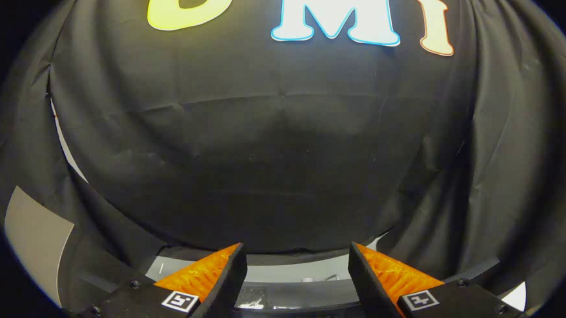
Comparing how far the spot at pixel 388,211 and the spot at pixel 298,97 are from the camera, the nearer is the spot at pixel 298,97.
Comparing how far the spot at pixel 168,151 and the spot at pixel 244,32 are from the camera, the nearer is the spot at pixel 244,32.
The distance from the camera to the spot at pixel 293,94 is 56.4 centimetres.
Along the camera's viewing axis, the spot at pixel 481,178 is 47.5 centimetres out.
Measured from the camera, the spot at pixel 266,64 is 52.0 centimetres away.
